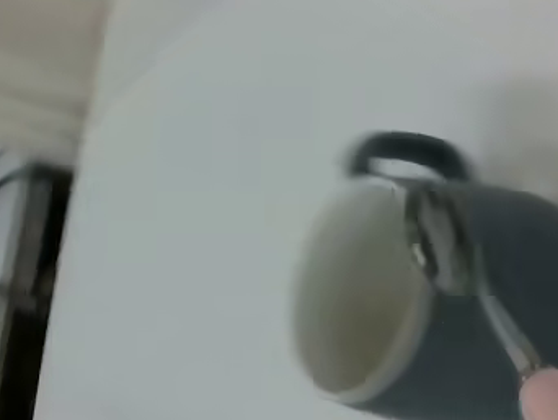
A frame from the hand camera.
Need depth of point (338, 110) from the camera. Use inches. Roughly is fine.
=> 20
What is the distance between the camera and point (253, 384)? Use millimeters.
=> 538
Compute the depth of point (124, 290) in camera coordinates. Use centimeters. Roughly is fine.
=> 71
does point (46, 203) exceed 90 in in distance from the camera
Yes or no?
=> No
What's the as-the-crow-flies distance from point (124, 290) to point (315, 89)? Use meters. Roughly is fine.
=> 0.25
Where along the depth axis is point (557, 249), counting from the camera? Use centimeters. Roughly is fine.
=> 33
